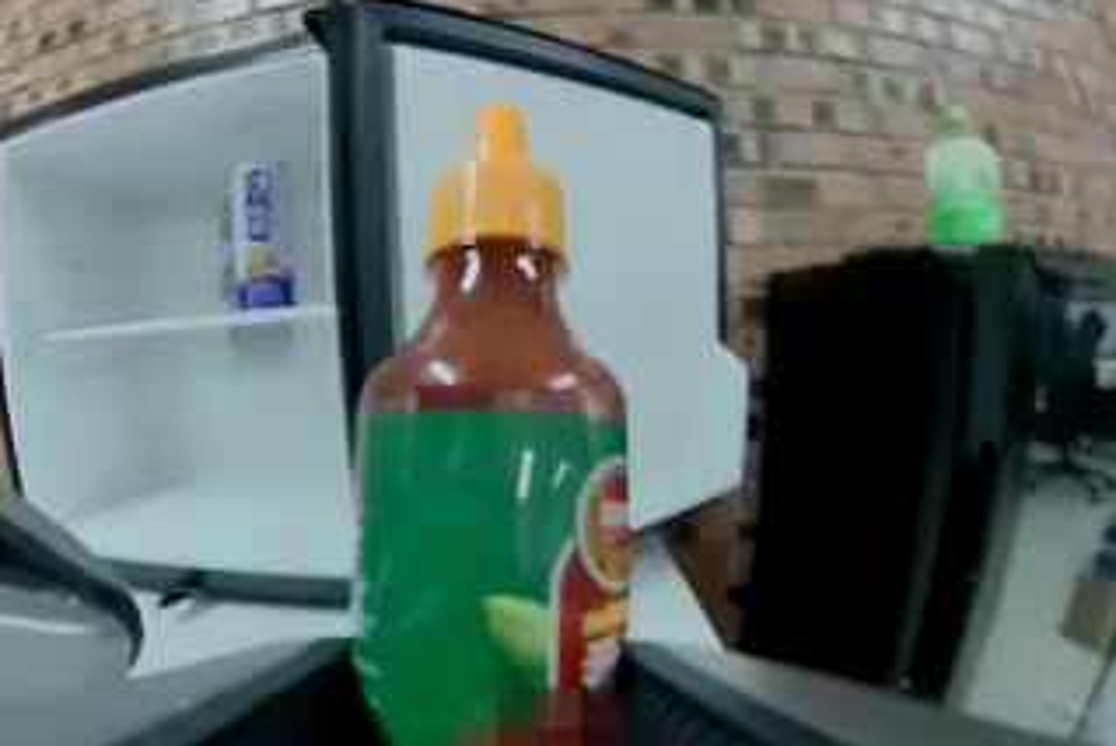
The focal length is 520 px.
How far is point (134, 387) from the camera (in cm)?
60.3
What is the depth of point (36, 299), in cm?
45.4
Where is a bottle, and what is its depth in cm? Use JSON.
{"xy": [495, 485], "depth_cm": 8.2}
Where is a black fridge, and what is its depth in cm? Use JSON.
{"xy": [970, 415], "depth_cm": 33.5}
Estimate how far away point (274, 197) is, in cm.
42.2
